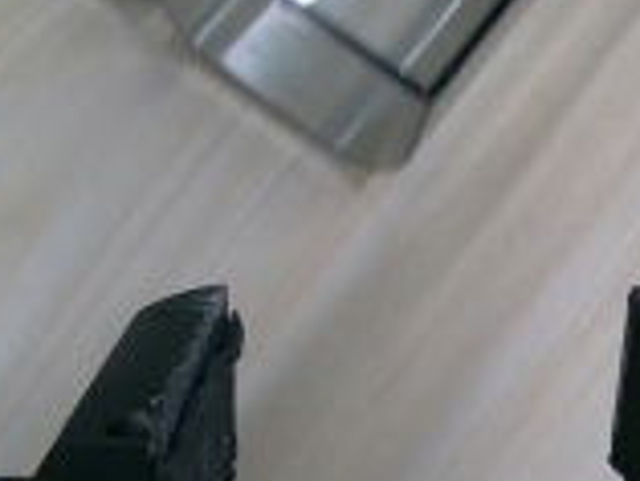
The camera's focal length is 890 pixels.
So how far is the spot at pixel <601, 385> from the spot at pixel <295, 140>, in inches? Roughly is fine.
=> Close to 3 inches.
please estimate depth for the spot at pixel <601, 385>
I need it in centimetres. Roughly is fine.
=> Around 17 centimetres.
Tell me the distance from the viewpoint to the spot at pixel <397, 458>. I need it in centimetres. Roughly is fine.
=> That's 17 centimetres.
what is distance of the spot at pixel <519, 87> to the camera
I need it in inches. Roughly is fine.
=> Approximately 8 inches.
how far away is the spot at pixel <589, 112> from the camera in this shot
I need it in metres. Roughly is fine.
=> Looks like 0.19 metres.
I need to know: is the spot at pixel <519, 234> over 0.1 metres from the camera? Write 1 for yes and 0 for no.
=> 1
